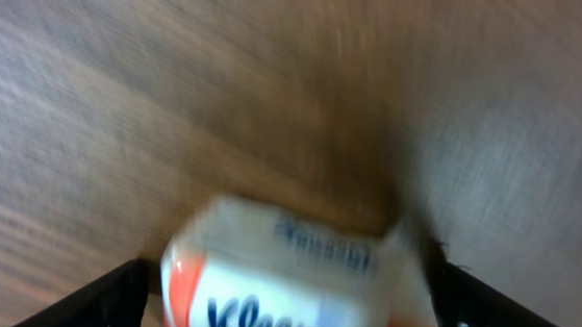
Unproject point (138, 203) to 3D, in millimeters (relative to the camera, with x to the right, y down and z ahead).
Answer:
(-39, 10, 87)

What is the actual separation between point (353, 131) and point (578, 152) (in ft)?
0.179

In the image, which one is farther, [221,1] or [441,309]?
[441,309]

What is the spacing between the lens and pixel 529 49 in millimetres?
71

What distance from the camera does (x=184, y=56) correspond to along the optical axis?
7.2 centimetres

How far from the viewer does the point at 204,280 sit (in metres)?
0.073

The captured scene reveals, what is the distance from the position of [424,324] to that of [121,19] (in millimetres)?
112

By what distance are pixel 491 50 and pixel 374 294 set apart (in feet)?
0.196

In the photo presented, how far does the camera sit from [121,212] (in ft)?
0.290

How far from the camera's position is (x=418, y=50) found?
7.1cm

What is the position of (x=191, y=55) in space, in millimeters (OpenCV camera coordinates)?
(-22, -23, 72)

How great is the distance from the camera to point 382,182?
0.275 feet

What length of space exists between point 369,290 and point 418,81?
48mm

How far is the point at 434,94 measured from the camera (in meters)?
0.075

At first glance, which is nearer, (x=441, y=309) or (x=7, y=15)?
(x=7, y=15)

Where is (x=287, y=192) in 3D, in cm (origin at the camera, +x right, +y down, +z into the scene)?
(-0.1, 0.7, 8.5)

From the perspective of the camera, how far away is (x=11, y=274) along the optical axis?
3.83 inches

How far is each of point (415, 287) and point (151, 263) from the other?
7.5 cm

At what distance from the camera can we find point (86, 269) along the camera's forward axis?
0.315ft

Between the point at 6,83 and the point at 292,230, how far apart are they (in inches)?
2.92
